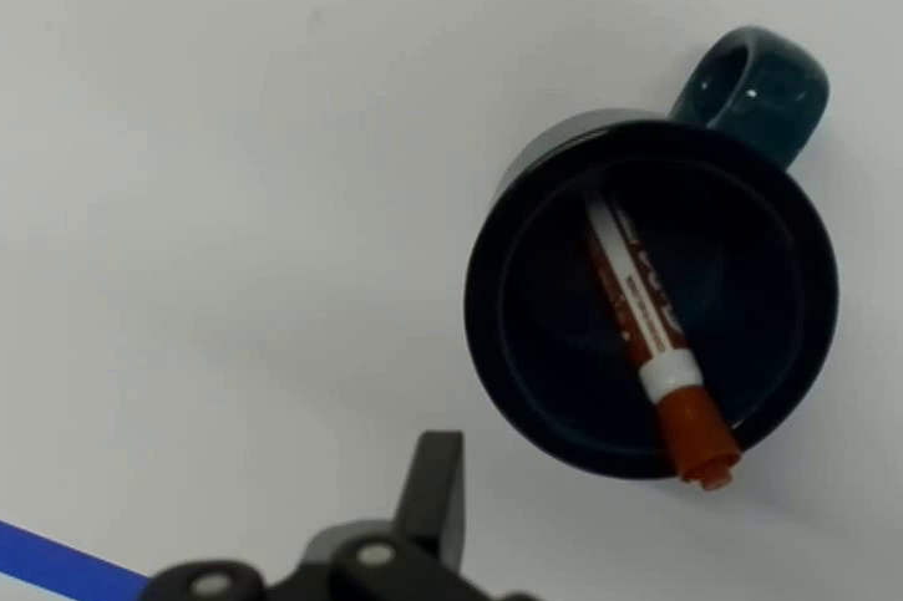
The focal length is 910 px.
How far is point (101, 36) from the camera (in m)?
0.305
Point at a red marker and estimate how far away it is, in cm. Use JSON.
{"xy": [648, 309], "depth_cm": 26.9}
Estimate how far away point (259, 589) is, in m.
0.108
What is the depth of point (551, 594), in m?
0.388
